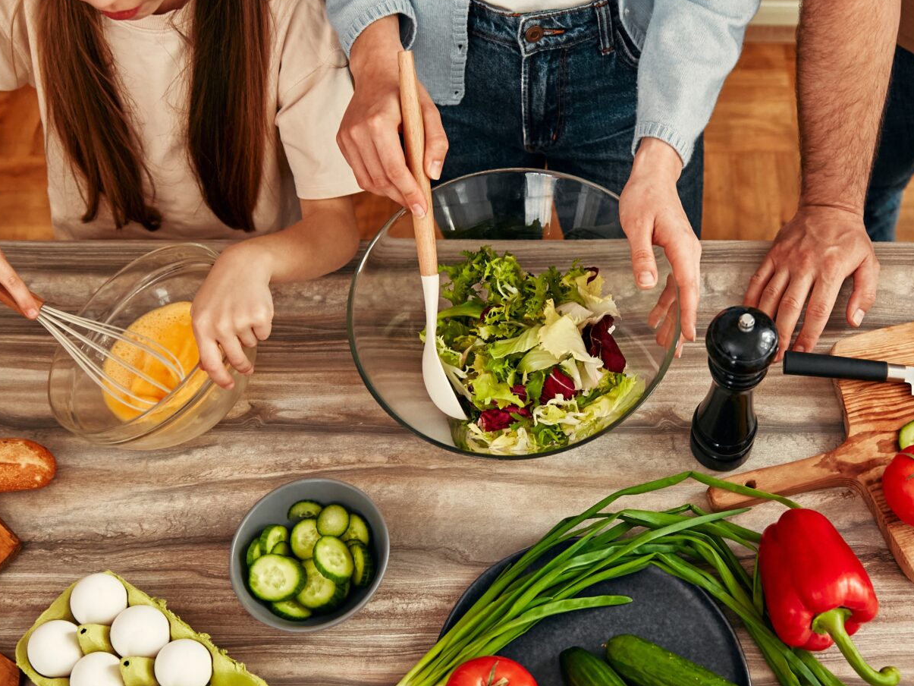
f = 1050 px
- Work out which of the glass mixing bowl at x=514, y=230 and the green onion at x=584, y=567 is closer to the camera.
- Between the glass mixing bowl at x=514, y=230 and the green onion at x=584, y=567, the lens is nearest to the green onion.
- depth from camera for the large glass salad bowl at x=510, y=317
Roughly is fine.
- The depth of the large glass salad bowl at x=510, y=317 is 0.87 m.
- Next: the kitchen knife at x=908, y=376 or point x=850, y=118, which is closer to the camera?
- The kitchen knife at x=908, y=376 and point x=850, y=118 differ in depth, and the closer of them is the kitchen knife at x=908, y=376.
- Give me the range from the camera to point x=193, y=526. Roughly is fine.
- Point x=193, y=526 appears at a camera distance of 0.88 m.
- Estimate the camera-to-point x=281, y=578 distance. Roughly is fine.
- Point x=281, y=578 has a depth from the camera of 0.79 m.
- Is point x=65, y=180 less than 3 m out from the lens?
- Yes.
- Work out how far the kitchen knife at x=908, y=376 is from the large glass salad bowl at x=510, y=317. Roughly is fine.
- The kitchen knife at x=908, y=376 and the large glass salad bowl at x=510, y=317 are 0.34 m apart.
